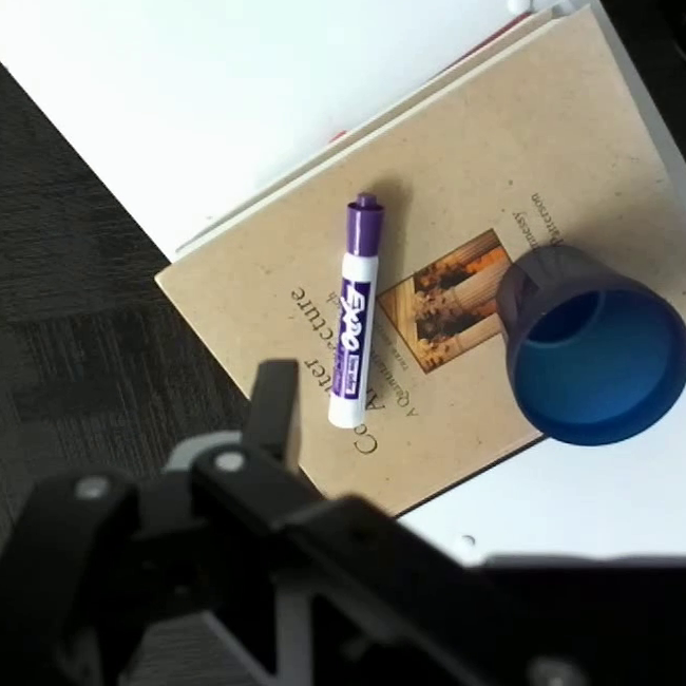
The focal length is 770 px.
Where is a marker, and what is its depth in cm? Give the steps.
Position in the image: (357, 311)
Endpoints: (346, 427), (366, 194)
Size in pixels = sqrt((366 - 346)**2 + (427 - 194)**2) = 234 px
Physical size ~ 12.1 cm
Depth = focal length * physical size / size in pixels = 770 * 12.1 / 234 = 39.8 cm
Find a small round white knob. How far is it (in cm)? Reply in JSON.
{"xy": [518, 1], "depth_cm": 43.6}
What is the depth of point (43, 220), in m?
1.102
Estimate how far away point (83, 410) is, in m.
1.219
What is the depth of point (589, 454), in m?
0.550
